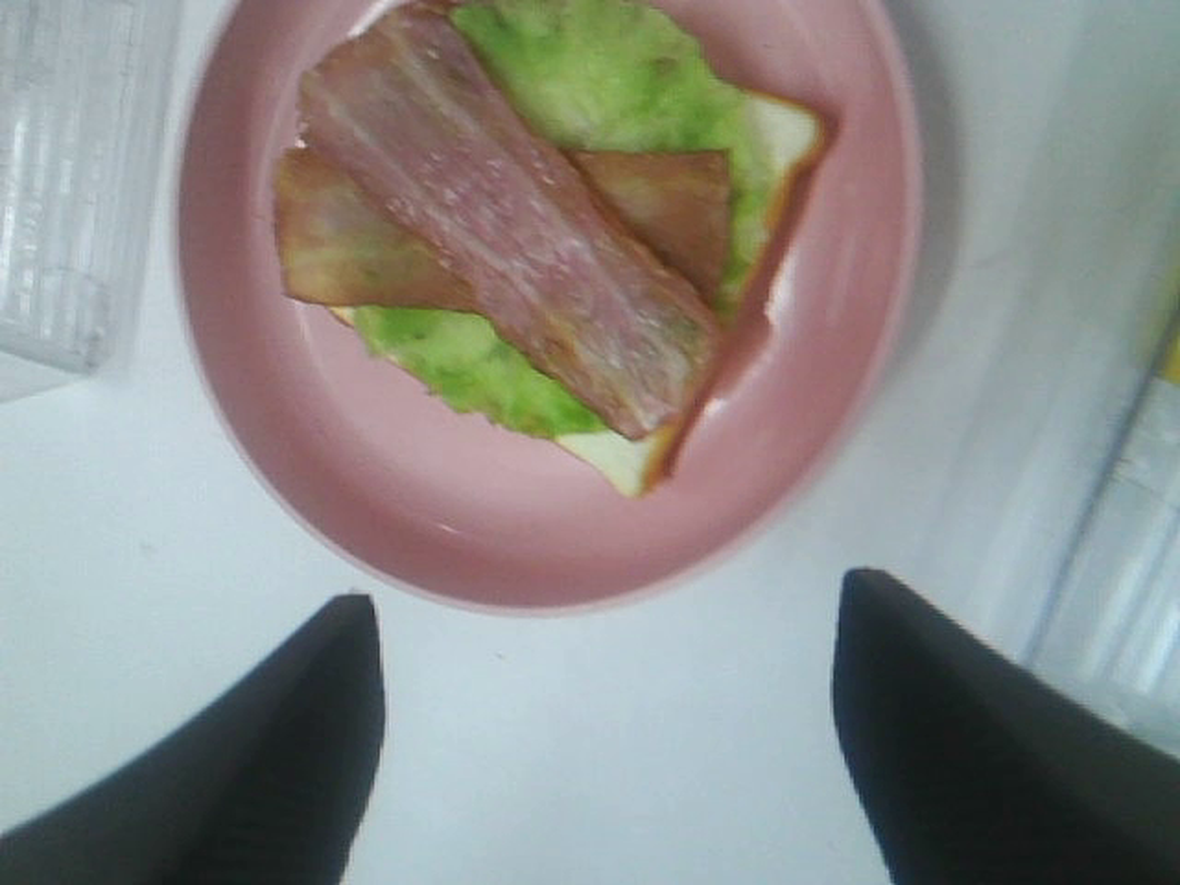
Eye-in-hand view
### Express the location of the bacon strip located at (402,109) relative to the camera as a 3D vector in cm, with the axes being x right, y down, z forward.
(-4.8, -7.7, 23.9)

